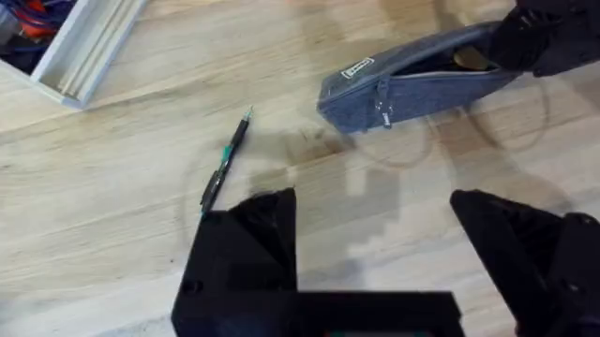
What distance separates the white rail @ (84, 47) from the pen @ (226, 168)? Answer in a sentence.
I get 225 mm.
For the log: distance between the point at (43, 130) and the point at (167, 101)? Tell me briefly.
Roughly 156 mm in a straight line.
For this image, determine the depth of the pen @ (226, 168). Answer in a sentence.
It's about 432 mm away.
